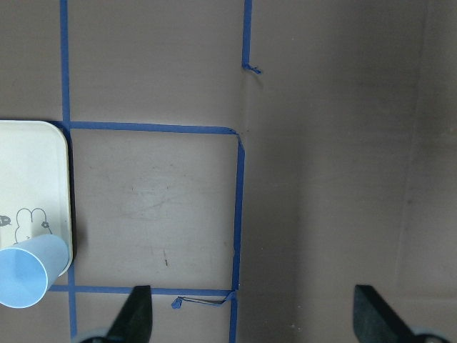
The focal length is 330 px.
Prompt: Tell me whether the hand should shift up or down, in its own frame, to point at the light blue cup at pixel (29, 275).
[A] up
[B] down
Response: B

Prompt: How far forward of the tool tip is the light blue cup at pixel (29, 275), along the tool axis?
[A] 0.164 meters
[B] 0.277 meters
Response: B

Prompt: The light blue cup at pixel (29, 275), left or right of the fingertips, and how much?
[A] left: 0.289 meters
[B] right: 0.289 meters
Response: A

